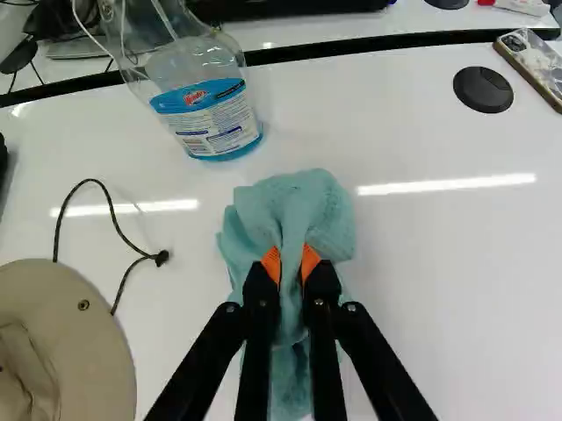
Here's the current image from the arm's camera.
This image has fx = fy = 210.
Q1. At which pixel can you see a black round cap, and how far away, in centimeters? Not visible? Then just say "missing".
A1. [484, 89], 31 cm

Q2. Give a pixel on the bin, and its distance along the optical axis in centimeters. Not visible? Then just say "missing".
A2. missing

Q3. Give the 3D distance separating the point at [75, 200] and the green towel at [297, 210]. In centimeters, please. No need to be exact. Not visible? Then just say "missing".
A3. 35

